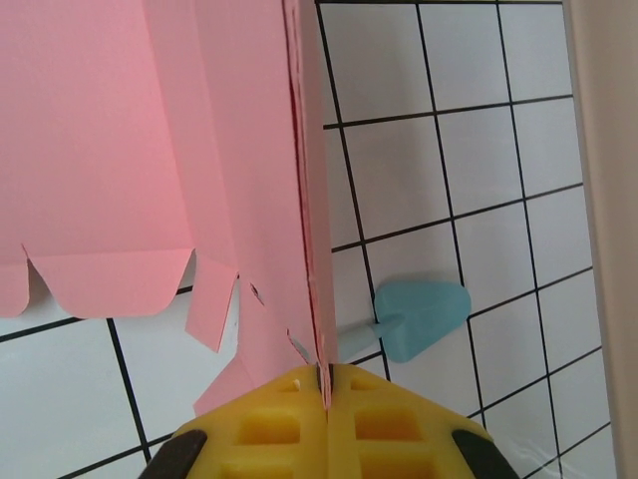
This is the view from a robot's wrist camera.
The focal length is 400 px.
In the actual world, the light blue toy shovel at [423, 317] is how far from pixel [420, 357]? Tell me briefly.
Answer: Around 1.9 in.
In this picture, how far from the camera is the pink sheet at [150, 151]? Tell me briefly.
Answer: Roughly 8.6 in from the viewpoint.
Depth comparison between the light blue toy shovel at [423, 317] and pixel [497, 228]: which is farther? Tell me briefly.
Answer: Pixel [497, 228], I'd say.
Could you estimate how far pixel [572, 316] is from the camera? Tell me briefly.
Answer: 17.8 in, roughly.
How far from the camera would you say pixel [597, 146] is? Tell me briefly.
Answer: It's 17.8 in away.
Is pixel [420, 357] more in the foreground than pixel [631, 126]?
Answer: Yes.
